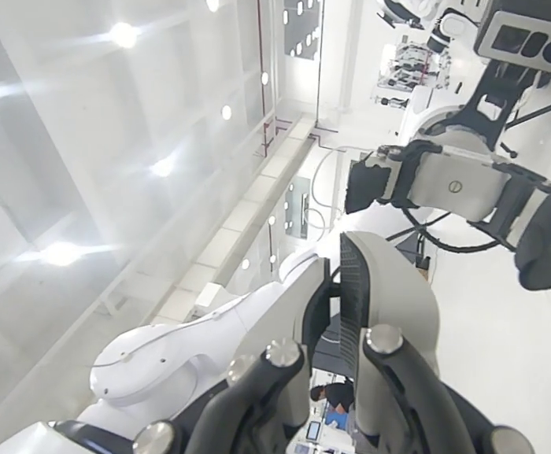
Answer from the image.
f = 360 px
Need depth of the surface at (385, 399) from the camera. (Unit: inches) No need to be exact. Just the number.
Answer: 3
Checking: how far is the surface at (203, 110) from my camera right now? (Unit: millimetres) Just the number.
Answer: 5837
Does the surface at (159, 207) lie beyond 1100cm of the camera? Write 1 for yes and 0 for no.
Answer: 0
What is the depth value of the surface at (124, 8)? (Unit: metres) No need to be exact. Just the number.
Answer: 4.55
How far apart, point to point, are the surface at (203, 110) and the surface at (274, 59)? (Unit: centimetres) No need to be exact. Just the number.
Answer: 211
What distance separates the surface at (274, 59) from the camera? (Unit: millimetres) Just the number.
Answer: 7008
